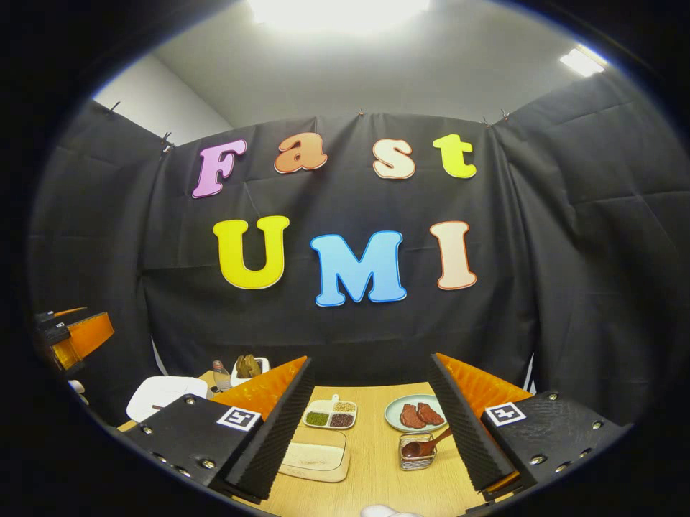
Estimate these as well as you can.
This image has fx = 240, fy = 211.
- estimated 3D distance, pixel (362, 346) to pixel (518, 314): 66.9cm
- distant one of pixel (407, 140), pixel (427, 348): pixel (407, 140)
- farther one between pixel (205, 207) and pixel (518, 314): pixel (205, 207)
